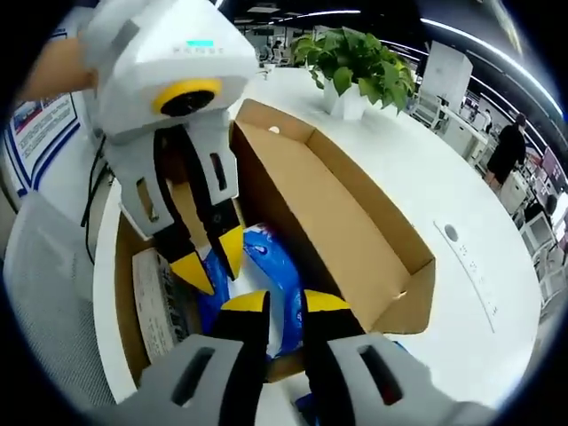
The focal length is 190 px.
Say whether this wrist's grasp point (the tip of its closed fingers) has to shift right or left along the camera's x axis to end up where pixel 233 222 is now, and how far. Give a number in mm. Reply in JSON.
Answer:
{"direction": "left", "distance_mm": 48}

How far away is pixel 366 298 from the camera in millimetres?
111

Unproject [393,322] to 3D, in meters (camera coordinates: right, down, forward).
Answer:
(0.069, 0.071, 0.087)

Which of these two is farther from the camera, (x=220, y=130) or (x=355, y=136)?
(x=355, y=136)

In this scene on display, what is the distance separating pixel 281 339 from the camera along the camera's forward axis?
0.112 m

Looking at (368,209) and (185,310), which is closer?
(185,310)

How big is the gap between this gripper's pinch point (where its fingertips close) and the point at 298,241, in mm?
34

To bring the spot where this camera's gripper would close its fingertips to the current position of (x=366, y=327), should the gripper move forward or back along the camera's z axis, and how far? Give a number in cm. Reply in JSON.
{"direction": "back", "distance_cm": 3.9}

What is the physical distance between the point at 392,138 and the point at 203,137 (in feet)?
1.826

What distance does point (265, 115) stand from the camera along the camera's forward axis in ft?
0.888

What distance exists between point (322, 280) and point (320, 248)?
2.2cm

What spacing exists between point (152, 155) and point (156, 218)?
0.125ft

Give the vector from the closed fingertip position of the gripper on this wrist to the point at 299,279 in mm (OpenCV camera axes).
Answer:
(0, -1, 12)

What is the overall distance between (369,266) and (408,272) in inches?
3.81

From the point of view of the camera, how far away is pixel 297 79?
2.926 ft

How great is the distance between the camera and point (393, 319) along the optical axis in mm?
91

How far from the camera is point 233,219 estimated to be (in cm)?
13.1

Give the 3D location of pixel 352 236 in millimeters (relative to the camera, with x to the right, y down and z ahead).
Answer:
(66, 26, 171)

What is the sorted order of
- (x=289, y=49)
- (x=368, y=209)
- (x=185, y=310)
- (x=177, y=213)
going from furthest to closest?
(x=289, y=49) > (x=368, y=209) > (x=185, y=310) > (x=177, y=213)

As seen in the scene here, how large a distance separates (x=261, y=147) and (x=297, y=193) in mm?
82

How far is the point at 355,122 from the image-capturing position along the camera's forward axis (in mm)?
509

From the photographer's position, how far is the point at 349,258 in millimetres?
137

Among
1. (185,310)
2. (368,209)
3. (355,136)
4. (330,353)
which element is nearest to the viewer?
(330,353)

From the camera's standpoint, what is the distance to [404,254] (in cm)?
19.8

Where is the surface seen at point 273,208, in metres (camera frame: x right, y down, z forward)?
(-0.010, -0.001, 0.173)

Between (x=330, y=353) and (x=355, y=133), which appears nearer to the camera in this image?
(x=330, y=353)

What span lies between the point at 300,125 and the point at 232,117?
10.11 inches
